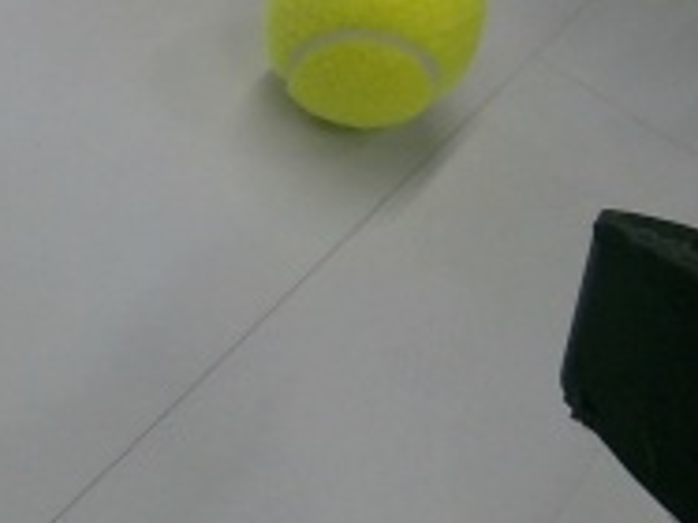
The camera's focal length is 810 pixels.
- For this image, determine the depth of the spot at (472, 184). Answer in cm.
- 28.4 centimetres.
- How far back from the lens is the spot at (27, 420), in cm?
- 19.2 centimetres.
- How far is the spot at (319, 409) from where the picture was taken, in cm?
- 21.8 centimetres.
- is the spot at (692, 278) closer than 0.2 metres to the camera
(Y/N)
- Y.
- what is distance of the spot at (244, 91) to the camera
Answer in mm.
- 283 millimetres.
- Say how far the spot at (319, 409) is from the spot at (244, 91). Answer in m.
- 0.120 metres.
